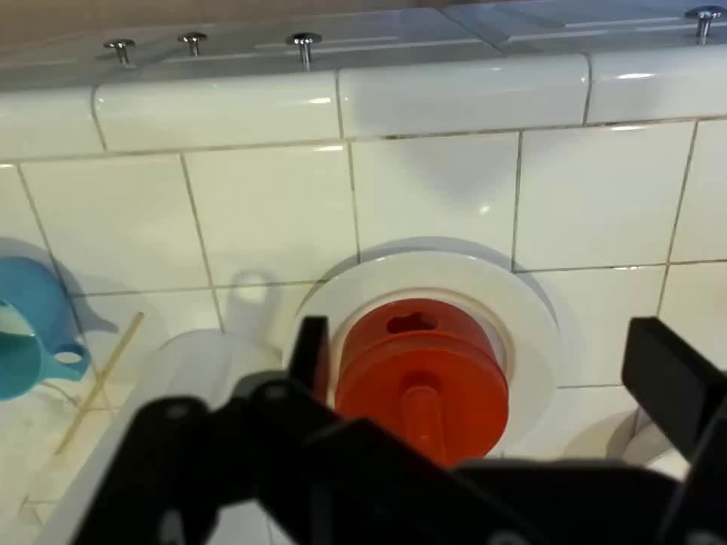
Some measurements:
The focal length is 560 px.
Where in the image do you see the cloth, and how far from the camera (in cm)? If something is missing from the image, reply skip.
skip
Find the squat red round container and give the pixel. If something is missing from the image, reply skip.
(419, 364)
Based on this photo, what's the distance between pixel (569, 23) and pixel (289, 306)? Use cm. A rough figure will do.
approx. 29 centimetres
